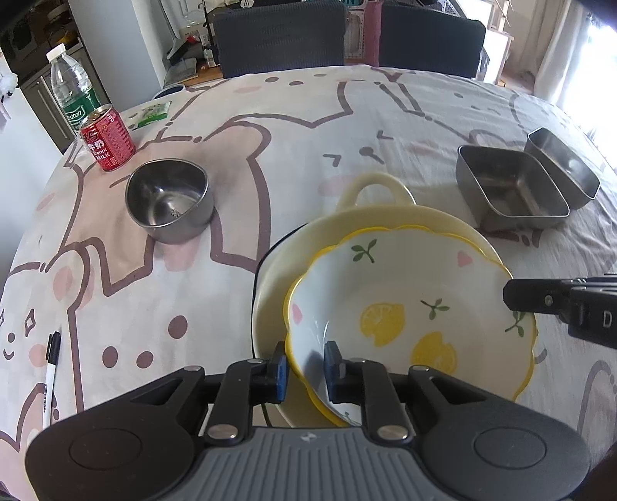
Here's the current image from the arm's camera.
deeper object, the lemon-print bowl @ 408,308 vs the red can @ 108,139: red can
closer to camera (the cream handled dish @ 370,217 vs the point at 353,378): point at 353,378
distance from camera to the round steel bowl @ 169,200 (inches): 12
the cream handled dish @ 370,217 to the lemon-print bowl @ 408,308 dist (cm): 7
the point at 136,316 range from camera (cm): 24
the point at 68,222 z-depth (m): 0.31
